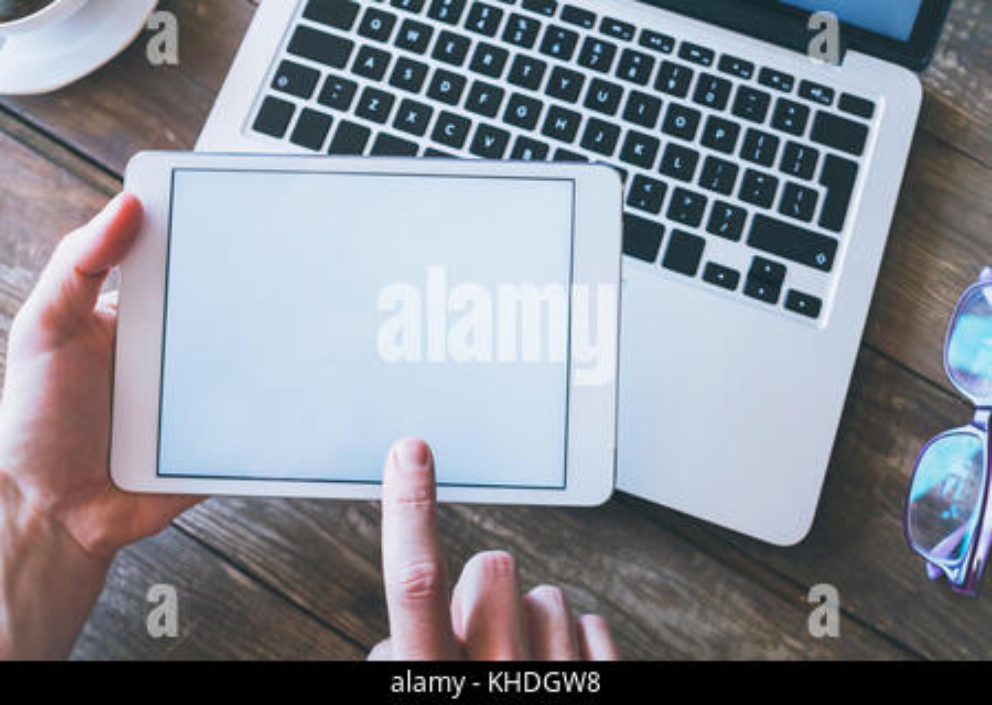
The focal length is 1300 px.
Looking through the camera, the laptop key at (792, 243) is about 23 in away.
